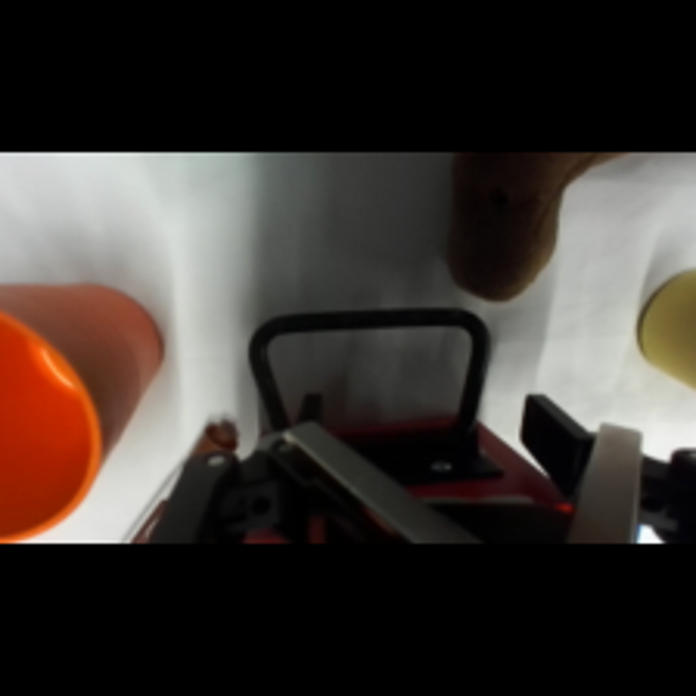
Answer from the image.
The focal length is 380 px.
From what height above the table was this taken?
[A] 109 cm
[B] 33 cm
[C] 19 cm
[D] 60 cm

C

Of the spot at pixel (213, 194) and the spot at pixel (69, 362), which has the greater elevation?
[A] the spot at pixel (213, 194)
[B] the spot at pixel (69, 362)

B

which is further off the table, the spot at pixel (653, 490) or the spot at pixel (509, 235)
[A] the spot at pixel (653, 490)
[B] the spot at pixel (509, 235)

A

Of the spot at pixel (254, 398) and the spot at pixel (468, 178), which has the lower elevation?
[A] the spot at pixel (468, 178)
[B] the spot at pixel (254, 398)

B

